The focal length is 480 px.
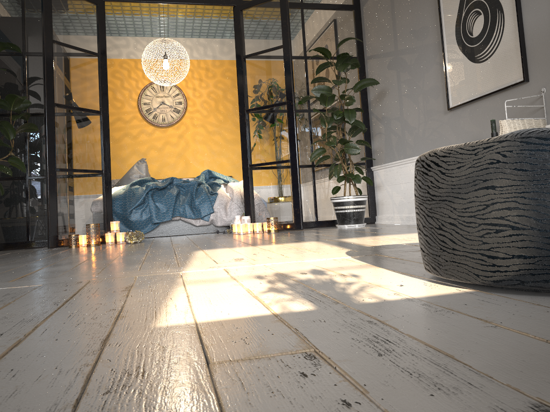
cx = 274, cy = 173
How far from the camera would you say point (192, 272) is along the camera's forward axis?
1.75 metres

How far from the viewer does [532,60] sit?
2.85 metres

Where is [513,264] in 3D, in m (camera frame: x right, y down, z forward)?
(0.49, 0.19, 0.98)

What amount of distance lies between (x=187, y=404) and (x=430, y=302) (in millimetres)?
615

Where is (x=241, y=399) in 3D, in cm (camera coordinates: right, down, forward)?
(-4, 25, 53)

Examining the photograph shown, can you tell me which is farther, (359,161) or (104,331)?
(359,161)

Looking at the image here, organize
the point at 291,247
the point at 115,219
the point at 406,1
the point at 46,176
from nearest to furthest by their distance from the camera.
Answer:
the point at 291,247
the point at 46,176
the point at 406,1
the point at 115,219

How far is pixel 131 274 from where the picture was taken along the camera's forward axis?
1790 mm

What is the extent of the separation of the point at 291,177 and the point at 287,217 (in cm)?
38

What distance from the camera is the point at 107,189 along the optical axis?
14.5ft

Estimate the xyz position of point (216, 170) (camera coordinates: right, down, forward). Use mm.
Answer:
(-910, -42, 7350)

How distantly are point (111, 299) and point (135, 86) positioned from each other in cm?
637

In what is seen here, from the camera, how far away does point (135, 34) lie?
23.4 ft

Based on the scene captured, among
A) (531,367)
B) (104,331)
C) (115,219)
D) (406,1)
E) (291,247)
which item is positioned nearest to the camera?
(531,367)

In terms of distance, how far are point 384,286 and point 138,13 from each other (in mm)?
6155

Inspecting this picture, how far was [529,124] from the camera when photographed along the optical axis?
275cm

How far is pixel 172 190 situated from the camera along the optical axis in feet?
16.8

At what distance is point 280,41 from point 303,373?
14.0 feet

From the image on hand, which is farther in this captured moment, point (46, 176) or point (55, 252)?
point (46, 176)

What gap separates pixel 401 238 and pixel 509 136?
5.84 ft

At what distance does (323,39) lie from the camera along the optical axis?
199 inches

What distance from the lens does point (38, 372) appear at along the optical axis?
0.68m

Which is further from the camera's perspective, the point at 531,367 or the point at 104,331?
the point at 104,331
